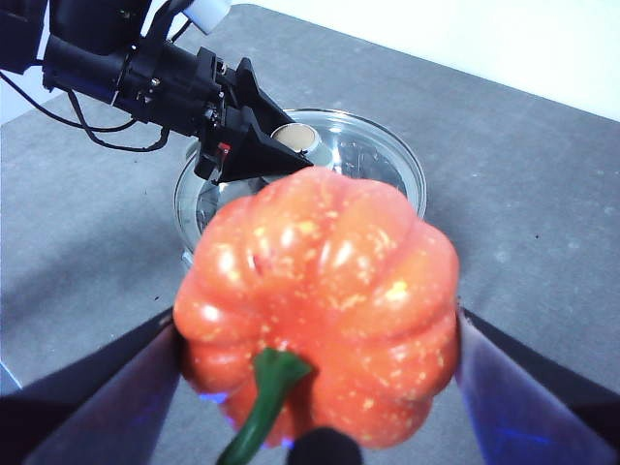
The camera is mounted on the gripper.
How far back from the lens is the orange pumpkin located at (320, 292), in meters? 0.097 meters.
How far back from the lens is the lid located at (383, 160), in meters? 0.469 meters.
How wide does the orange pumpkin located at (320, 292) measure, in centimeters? 6.8 centimeters.
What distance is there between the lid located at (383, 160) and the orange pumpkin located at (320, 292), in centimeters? 38.9 centimeters.
